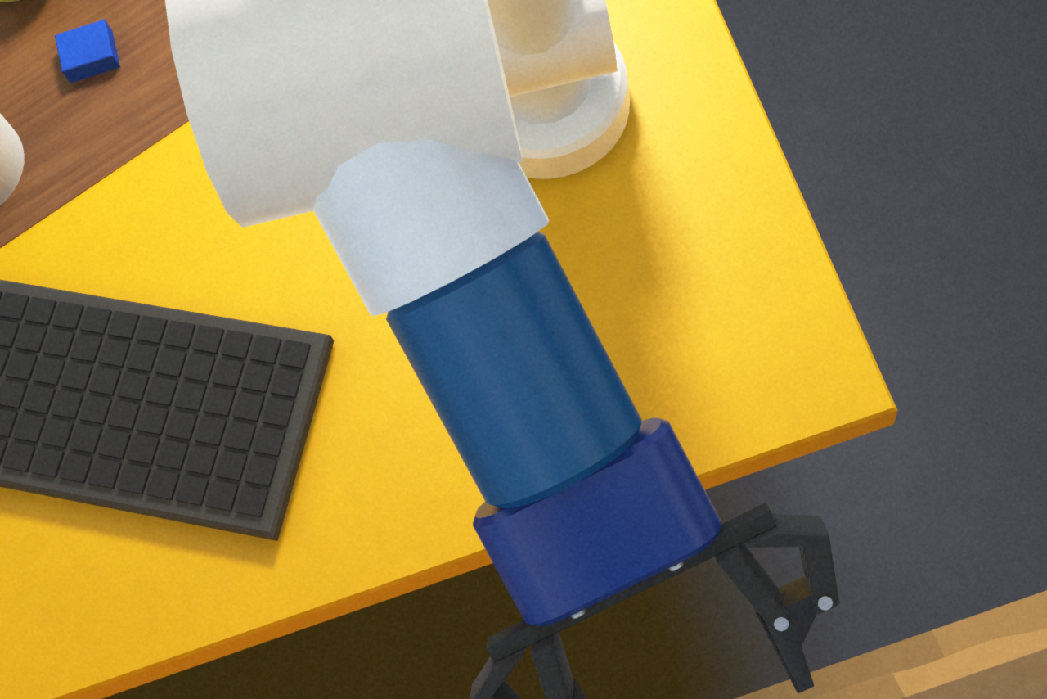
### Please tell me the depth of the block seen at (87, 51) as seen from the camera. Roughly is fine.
1.08 meters

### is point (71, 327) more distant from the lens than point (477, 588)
no

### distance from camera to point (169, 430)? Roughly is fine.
0.97 meters

